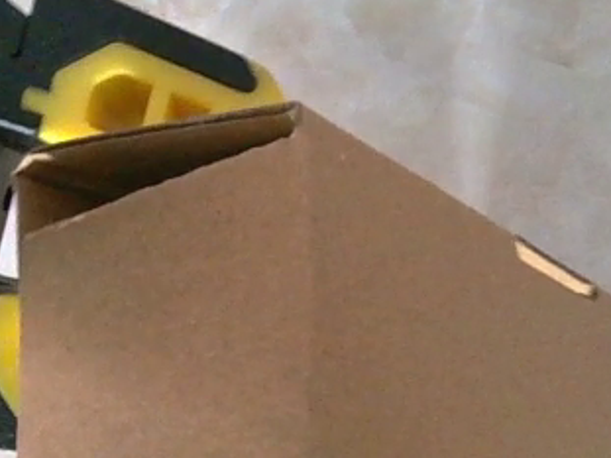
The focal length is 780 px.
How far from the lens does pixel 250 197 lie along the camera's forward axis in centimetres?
8.3

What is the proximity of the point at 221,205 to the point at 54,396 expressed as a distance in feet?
0.12

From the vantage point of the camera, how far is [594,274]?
0.690 feet

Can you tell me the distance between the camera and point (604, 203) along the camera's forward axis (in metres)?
0.21

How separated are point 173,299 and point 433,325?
0.03 m

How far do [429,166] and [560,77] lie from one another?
4.4 centimetres

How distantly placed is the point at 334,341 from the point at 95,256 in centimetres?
3.5

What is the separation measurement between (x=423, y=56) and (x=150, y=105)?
147 millimetres

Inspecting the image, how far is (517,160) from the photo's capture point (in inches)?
9.10

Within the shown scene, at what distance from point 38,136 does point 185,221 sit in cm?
5.0

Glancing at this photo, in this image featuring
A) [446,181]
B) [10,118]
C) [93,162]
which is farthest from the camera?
[446,181]

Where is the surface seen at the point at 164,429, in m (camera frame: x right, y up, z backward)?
(-0.016, -0.023, -0.086)

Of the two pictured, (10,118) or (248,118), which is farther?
(10,118)

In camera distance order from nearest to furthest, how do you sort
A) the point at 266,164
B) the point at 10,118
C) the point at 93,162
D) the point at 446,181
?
the point at 266,164
the point at 93,162
the point at 10,118
the point at 446,181

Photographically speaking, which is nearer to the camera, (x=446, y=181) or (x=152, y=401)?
(x=152, y=401)

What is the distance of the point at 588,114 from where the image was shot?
22.2 cm

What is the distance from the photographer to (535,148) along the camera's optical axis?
0.751ft

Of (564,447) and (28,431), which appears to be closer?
(28,431)

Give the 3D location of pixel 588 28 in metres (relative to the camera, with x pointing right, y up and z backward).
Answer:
(0.078, 0.055, -0.228)

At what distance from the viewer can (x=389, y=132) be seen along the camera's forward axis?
26.0 cm

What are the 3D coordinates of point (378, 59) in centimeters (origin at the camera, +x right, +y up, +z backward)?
(2.4, 5.6, -27.0)

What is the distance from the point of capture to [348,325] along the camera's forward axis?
8.1 cm

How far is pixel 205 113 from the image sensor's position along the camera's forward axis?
0.14 metres
